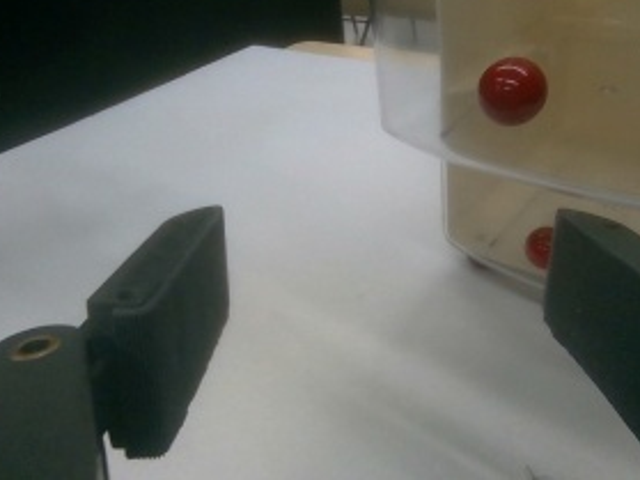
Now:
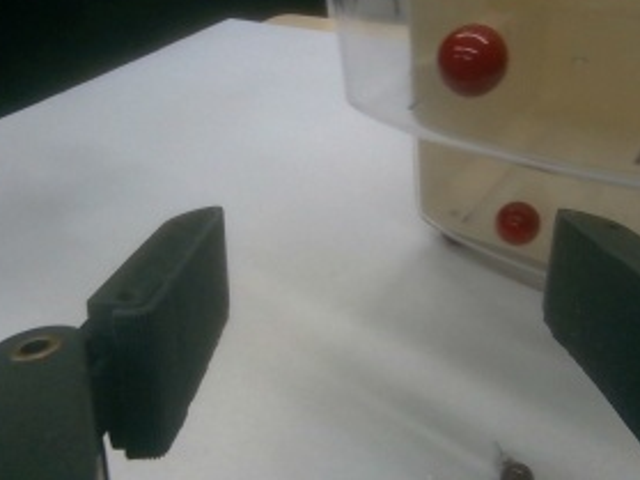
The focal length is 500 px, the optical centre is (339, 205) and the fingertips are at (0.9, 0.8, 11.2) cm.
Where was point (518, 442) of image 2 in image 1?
[548, 466]
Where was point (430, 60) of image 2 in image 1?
[463, 89]
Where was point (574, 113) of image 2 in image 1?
[608, 141]
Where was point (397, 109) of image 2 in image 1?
[430, 135]
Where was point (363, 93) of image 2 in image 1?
[397, 119]
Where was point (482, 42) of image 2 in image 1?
[522, 74]
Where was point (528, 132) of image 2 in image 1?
[554, 157]
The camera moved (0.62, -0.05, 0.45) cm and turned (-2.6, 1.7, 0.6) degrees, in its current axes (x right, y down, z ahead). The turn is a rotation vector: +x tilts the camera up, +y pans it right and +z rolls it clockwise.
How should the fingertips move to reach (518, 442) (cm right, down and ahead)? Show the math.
In image 1: (548, 466)
Lens distortion: small, but there's too little parallax to triangulate reliably
Estimated depth ≈ 18.6 cm
Right of the camera = (x − centre x) × depth ÷ focal length = (518 − 339) × 18.6 ÷ 500 = 6.7 cm
Down from the camera = (y − centre y) × depth ÷ focal length = (442 − 205) × 18.6 ÷ 500 = 8.8 cm
From the fingertips = (right, down, depth) − fingertips = (6.7, 8.8, 18.6) − (0.9, 0.8, 11.2) = (5.8, 8.0, 7.4) cm
Would closing now pinch that exact spot? no
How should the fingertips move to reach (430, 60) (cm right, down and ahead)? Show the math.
In image 1: (463, 89)
Lens distortion: small, but there's too little parallax to triangulate reliably
Estimated depth ≈ 14.1 cm
Right of the camera = (x − centre x) × depth ÷ focal length = (430 − 339) × 14.1 ÷ 500 = 2.6 cm
Down from the camera = (y − centre y) × depth ÷ focal length = (60 − 205) × 14.1 ÷ 500 = -4.1 cm
From the fingertips = (right, down, depth) − fingertips = (2.6, -4.1, 14.1) − (0.9, 0.8, 11.2) = (1.7, -4.9, 2.9) cm
Would closing now pinch that exact spot? no
